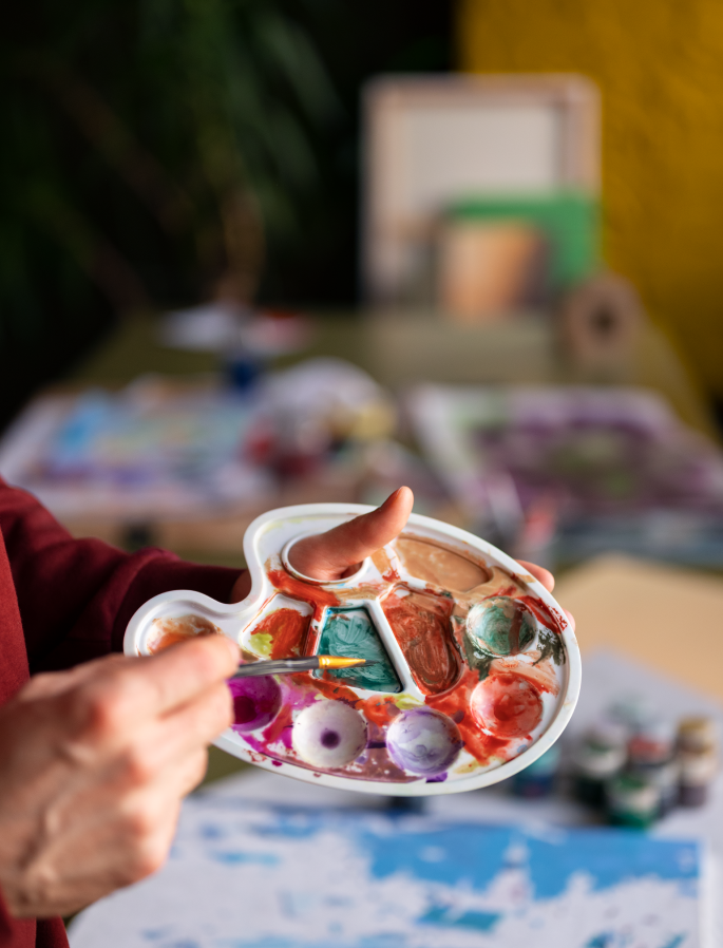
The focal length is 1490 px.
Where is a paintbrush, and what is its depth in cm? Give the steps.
Position in the image: (298, 665)
Opposite edges: (231, 676), (375, 662)
Apparent span = √((375 − 231)² + (676 − 662)²) = 145 px
True span ≈ 6.8 cm
Depth = focal length × true span / apparent span = 1490 × 6.8 / 145 = 69.9 cm
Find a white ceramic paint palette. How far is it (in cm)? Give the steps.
Position in the image: (419, 643)
Opposite edges: (131, 621), (577, 687)
Apparent span = √((577 − 131)² + (687 − 621)²) = 451 px
True span ≈ 22.5 cm
Depth = focal length × true span / apparent span = 1490 × 22.5 / 451 = 74.3 cm
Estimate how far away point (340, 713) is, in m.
0.735
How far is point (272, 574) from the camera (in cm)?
76.6
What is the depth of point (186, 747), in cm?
64.7
